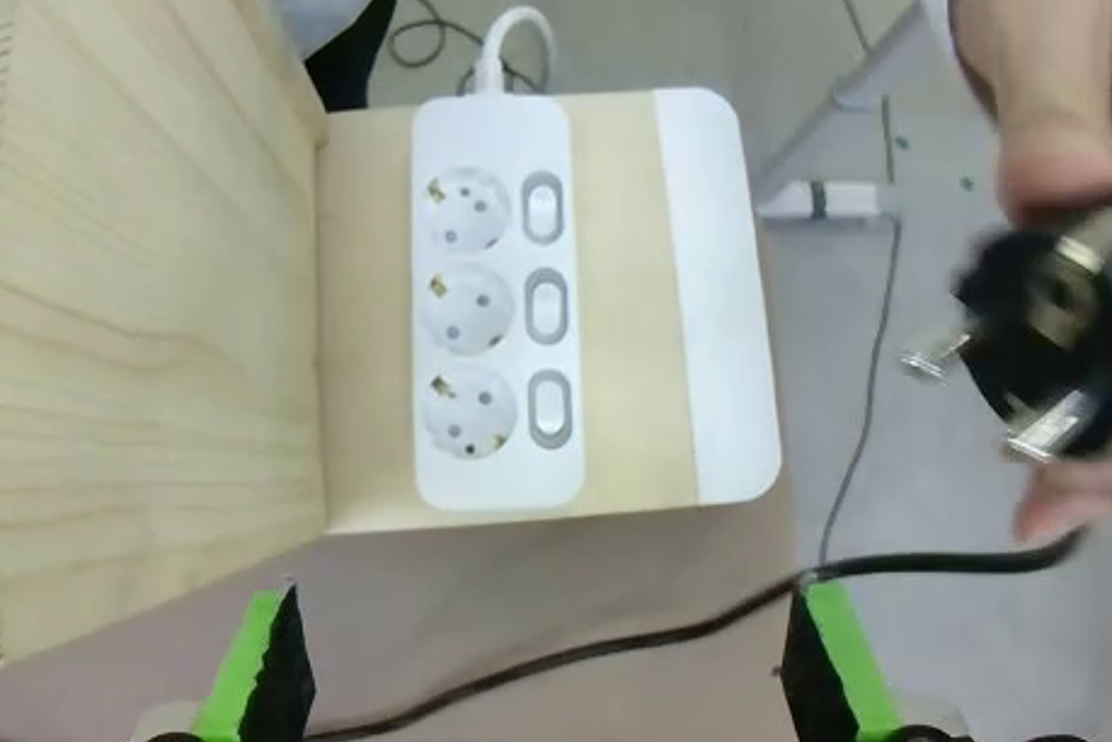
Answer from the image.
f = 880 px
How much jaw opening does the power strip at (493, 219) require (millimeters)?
68 mm

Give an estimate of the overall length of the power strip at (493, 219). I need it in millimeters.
177 mm

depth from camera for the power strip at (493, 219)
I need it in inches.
14.4 in

